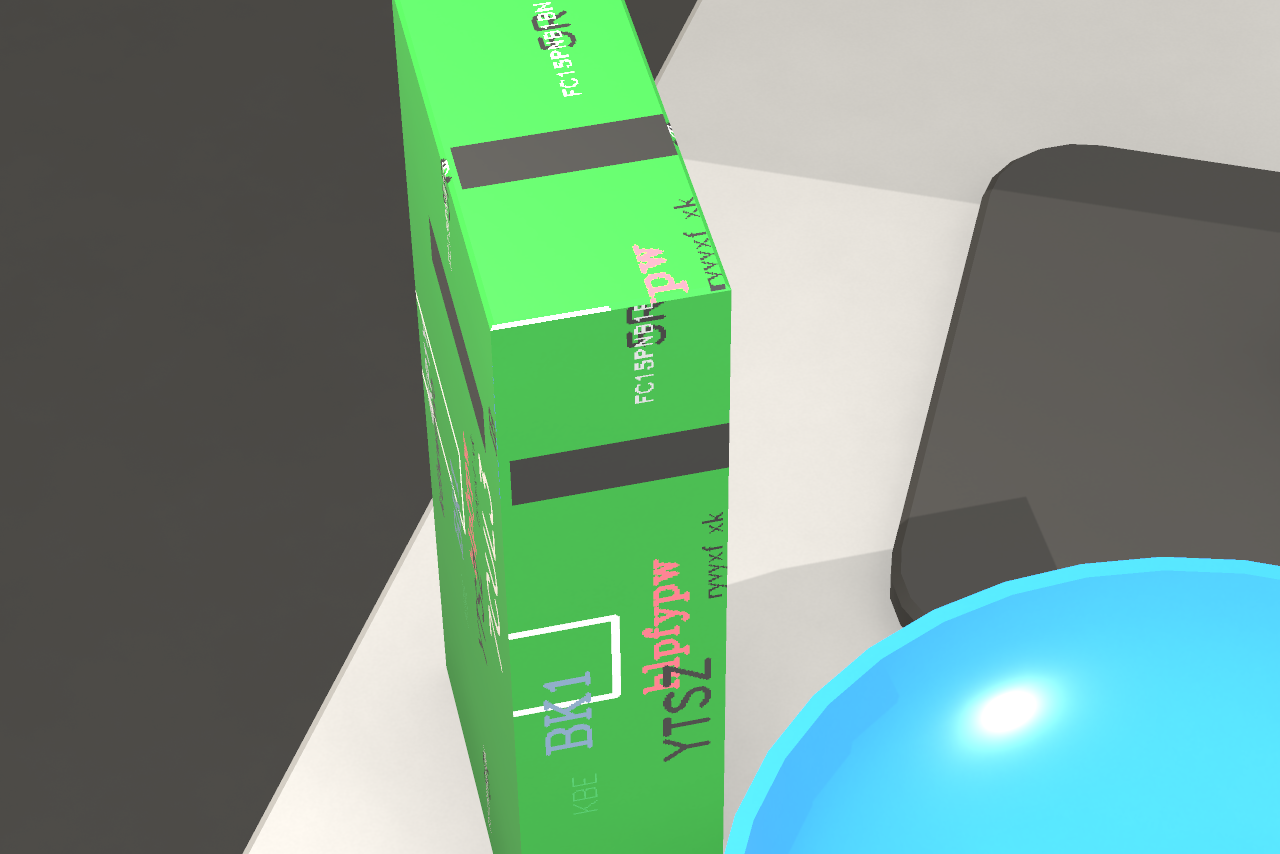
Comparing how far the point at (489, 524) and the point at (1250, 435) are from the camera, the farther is the point at (1250, 435).
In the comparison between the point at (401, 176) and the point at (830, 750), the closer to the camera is the point at (830, 750).
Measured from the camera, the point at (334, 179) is 77.0 inches away.
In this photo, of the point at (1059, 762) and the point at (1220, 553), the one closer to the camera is the point at (1059, 762).
